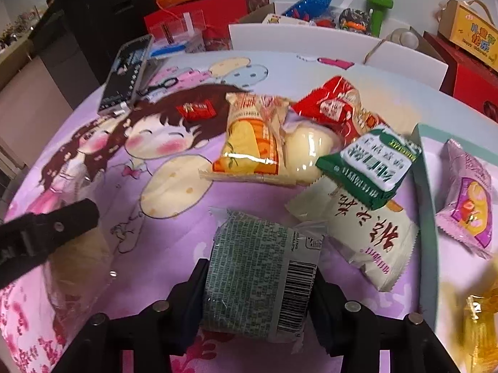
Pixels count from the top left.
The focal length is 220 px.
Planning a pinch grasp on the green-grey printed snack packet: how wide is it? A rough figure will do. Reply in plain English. The width of the green-grey printed snack packet is 5 cm.
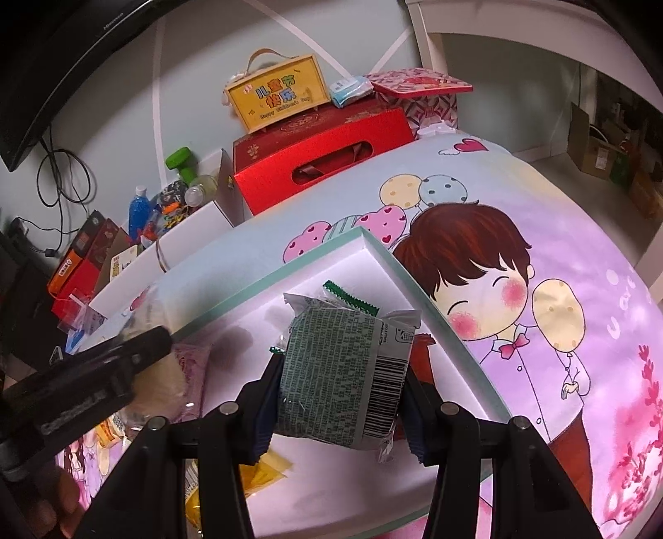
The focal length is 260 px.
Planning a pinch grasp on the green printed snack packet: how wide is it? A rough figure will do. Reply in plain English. The width of the green printed snack packet is 5 cm.
